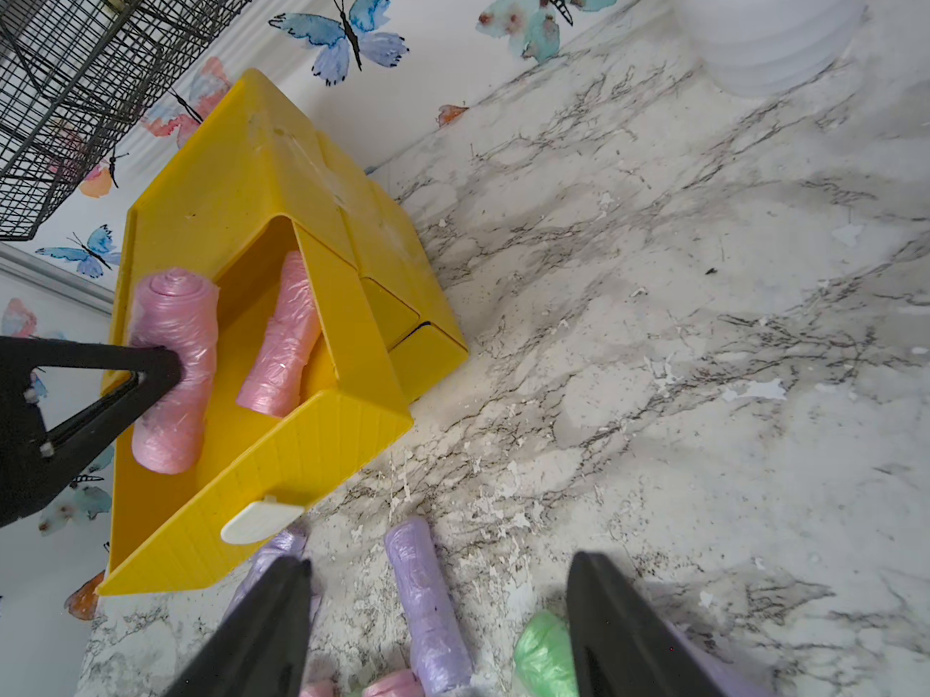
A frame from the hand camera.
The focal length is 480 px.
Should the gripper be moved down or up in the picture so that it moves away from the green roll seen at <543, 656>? up
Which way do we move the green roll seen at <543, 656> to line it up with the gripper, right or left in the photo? left
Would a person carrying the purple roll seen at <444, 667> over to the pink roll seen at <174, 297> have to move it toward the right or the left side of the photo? left
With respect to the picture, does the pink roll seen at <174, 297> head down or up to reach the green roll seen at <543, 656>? down
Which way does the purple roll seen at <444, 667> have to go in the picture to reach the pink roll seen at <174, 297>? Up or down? up
